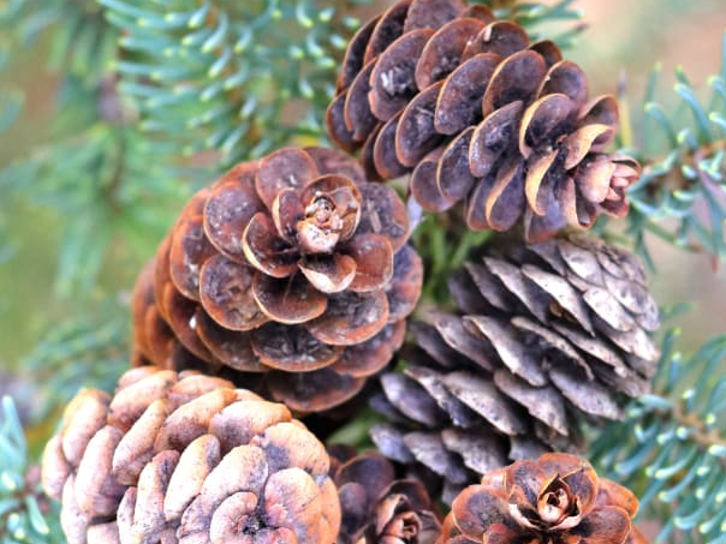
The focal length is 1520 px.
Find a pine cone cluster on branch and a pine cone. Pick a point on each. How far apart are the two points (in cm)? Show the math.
Pine cone cluster on branch: pixel (453, 416), depth ≈ 13.9 cm
Pine cone: pixel (480, 118), depth ≈ 13.7 cm
Offset across the image ≈ 2.7 cm
Depth offset = 13.9 - 13.7 = 0.2 cm
Straight-line distance = sqrt(offset across the image^2 + depth offset^2) = sqrt(2.7^2 + 0.2^2) = 2.7 cm
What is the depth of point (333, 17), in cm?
16.0
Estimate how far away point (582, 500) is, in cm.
12.7
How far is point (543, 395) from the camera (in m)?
0.137
